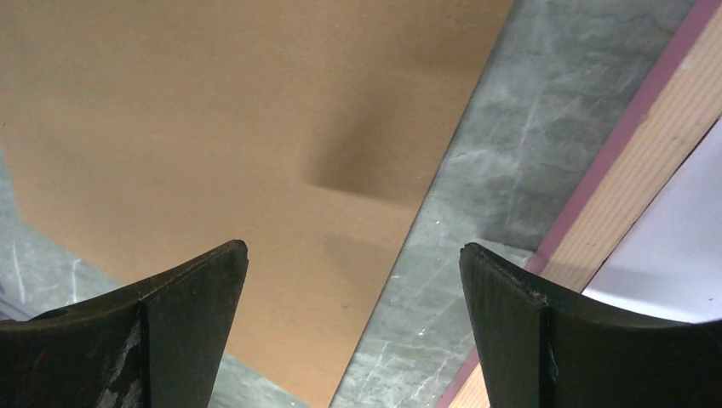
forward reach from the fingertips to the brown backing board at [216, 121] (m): 0.071
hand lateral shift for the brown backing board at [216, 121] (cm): left by 7.2
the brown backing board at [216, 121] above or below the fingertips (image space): above
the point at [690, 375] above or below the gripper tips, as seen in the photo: below
